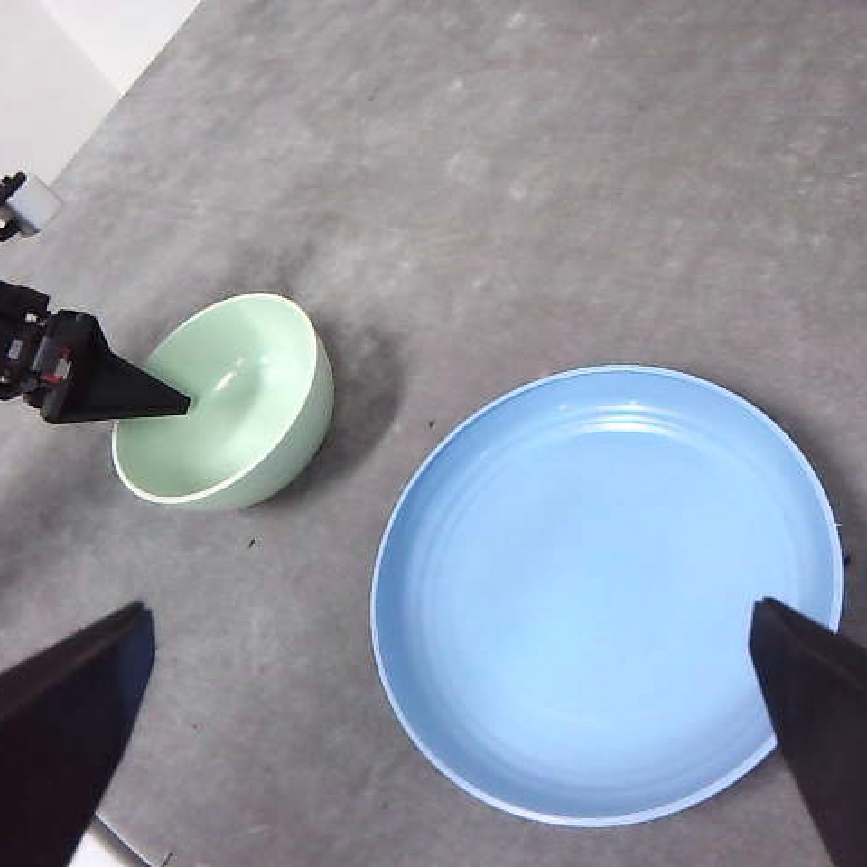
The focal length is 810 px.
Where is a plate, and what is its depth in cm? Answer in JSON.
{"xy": [609, 589], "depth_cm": 35.1}
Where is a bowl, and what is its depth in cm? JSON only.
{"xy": [248, 409], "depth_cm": 49.7}
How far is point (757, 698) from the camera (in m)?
0.30
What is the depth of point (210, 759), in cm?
39.3
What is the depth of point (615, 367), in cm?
38.1
